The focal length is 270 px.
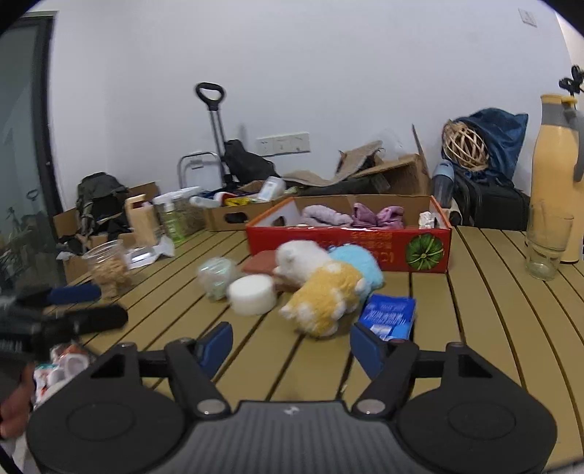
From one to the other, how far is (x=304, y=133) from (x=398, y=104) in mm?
431

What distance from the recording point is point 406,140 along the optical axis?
0.971m

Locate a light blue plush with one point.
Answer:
(360, 264)

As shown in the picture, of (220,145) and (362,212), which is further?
(220,145)

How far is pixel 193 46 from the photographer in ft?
3.402

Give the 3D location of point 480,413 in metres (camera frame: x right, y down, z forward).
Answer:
(0.043, 0.034, 0.044)

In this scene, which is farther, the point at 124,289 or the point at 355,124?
the point at 355,124

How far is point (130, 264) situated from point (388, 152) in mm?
957

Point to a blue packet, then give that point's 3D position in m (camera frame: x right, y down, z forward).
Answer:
[390,313], at (0.099, 0.051, 0.262)

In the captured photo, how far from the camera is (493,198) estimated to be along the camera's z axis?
2.052 ft

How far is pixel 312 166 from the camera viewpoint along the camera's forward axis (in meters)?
1.166

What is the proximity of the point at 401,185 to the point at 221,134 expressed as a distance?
0.741m

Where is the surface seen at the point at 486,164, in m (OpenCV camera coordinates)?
(0.689, -0.355, 0.738)

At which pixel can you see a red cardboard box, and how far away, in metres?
(350, 236), 0.388 metres

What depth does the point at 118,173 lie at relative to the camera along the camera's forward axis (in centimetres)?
155.0

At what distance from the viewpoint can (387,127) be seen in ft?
3.205

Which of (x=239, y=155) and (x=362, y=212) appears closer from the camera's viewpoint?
(x=362, y=212)

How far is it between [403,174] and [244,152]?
64.4cm

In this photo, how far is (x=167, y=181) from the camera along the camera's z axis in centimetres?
145.1

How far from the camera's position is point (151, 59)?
1.117m

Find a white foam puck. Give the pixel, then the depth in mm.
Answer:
(251, 292), 330 mm

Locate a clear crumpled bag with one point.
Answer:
[216,277]
